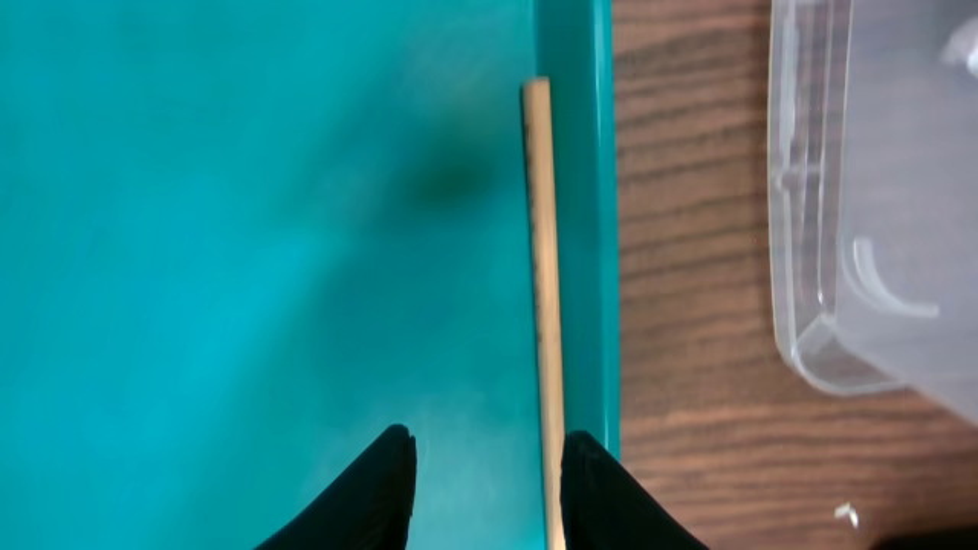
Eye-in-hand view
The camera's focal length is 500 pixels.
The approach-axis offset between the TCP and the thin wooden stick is 7.4 cm.
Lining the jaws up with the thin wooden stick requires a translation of 1.4 cm to the right and 5.8 cm up.
